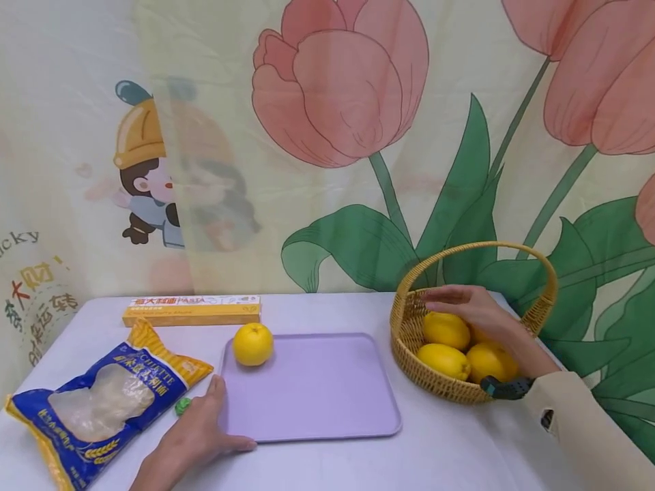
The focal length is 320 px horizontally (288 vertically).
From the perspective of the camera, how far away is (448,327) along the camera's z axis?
23.96 inches

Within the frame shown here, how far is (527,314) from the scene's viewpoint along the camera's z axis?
616 mm

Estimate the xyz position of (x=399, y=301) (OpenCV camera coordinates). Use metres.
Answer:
(0.120, 0.106, 0.554)

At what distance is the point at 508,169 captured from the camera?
0.703 metres

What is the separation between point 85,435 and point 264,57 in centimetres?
65.4

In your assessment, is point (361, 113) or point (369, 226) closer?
point (361, 113)

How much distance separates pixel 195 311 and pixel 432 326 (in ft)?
1.549

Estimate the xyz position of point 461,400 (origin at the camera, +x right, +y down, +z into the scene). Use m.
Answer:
(0.223, 0.290, 0.560)

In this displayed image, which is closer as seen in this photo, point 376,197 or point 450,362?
point 450,362

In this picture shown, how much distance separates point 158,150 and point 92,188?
0.158 metres

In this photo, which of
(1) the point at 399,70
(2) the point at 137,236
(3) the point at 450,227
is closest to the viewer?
(1) the point at 399,70

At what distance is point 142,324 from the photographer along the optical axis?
57.3 cm

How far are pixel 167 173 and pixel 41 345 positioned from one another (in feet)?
1.665

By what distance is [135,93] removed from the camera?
50.3 centimetres

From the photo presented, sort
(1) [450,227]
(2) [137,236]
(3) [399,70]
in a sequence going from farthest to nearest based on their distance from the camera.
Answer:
(1) [450,227], (2) [137,236], (3) [399,70]

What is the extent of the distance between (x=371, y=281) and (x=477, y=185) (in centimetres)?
33.4

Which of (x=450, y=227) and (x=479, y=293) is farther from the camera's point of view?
(x=450, y=227)

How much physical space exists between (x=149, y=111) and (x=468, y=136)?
56.6 centimetres

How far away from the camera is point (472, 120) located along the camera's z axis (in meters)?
0.598

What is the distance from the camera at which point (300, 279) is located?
0.766 meters

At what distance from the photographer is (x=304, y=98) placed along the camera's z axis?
530 mm

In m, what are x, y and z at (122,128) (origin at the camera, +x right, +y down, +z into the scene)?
(-0.352, -0.223, 0.525)

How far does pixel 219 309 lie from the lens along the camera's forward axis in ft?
2.168
